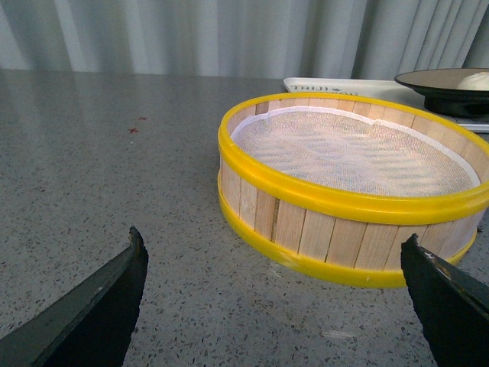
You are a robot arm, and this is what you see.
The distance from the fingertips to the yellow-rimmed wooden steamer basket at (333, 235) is 0.091 metres.
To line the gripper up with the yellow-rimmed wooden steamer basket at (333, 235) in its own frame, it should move 0.044 metres right and 0.045 metres down.
